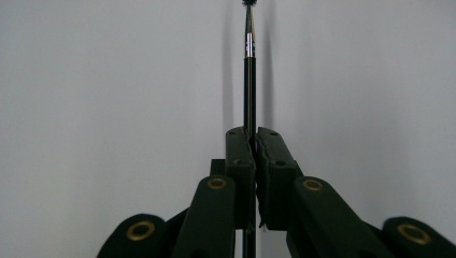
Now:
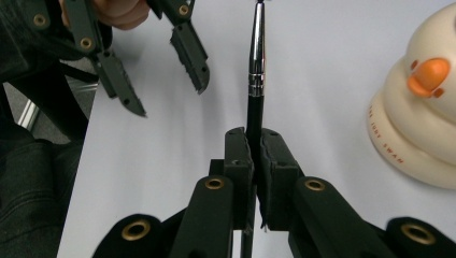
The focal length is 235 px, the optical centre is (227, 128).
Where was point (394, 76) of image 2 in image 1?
out of view
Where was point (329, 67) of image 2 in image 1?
out of view
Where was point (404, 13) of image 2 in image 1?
out of view
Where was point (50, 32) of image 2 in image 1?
moved
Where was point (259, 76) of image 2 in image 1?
moved
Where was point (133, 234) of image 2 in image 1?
on the gripper
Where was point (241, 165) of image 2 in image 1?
on the gripper
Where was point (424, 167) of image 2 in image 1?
out of view
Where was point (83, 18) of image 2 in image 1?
out of view
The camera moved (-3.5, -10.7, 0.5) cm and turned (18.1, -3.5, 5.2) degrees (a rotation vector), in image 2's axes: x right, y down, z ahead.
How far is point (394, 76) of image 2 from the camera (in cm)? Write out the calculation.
Same point in image 1: out of view, so can't triangulate
Depth ~ 16.8 cm
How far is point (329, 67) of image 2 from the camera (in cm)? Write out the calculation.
Same point in image 1: out of view, so can't triangulate
Depth ~ 25.6 cm
